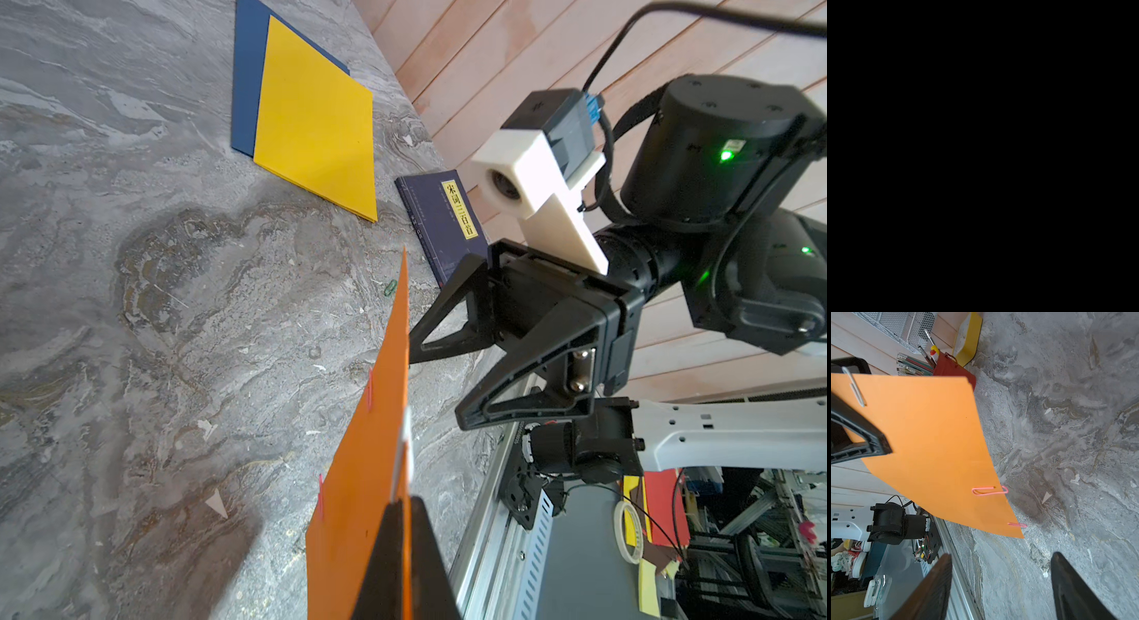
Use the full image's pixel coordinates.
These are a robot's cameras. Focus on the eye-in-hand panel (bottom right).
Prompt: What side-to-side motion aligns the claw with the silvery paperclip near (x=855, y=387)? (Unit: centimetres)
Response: left: 9 cm

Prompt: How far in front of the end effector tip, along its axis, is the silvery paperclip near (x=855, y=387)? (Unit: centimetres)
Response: about 4 cm

